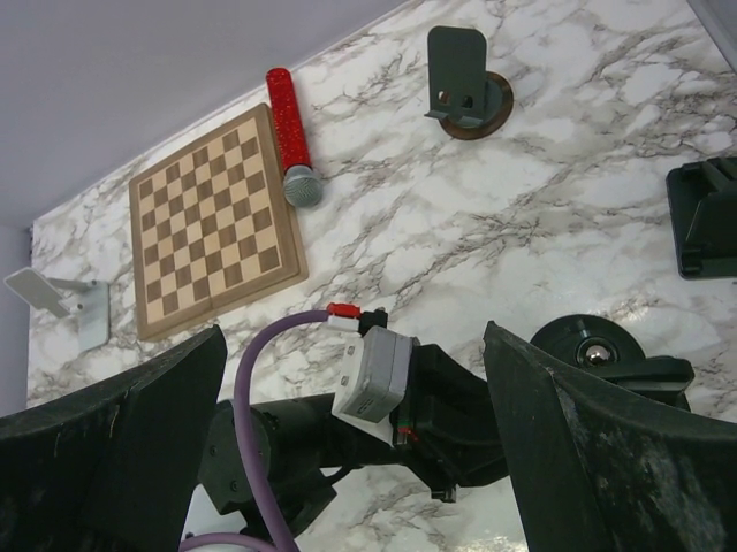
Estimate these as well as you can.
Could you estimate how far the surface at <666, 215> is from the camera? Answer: Its depth is about 44.9 cm.
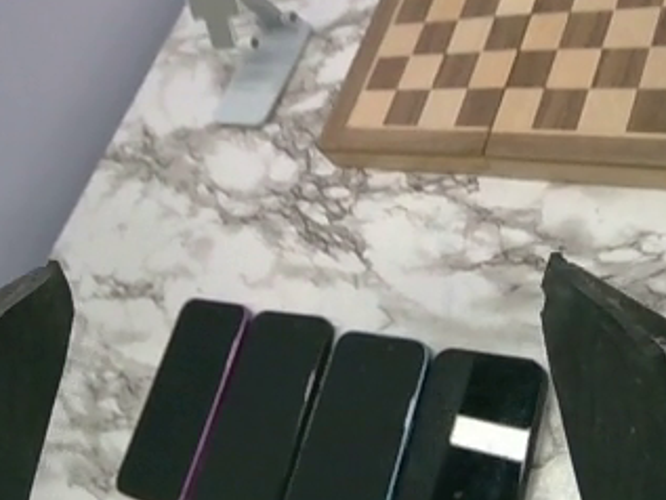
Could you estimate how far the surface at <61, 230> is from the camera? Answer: Its depth is about 84.2 cm.
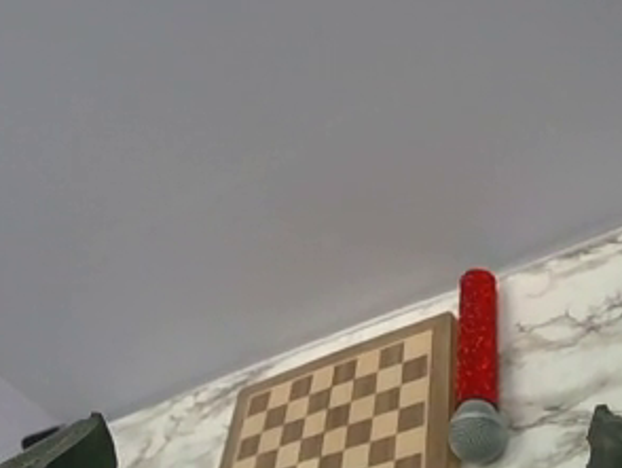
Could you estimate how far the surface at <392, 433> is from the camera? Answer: Its depth is about 77.9 cm.
